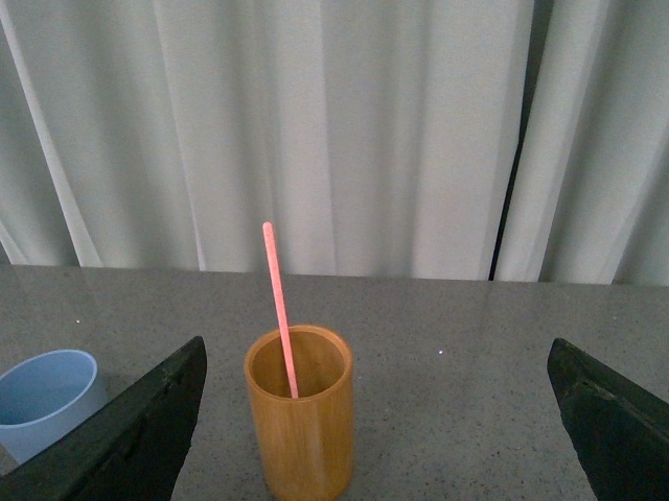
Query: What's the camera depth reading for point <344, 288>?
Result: 621 mm
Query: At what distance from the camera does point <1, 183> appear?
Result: 621 mm
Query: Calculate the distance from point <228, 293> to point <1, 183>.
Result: 383 mm
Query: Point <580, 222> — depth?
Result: 601 mm
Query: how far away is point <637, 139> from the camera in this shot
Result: 517 mm
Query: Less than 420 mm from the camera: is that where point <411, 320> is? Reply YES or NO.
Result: NO
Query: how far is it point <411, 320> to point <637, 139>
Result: 365 mm
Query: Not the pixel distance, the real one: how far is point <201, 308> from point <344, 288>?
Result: 207 mm
